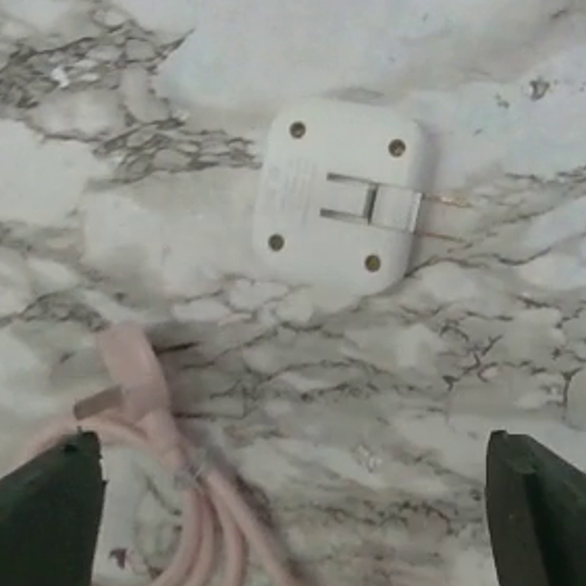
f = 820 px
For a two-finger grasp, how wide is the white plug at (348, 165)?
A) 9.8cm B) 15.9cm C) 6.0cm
C

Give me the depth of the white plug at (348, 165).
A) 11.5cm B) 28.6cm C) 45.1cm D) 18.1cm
B

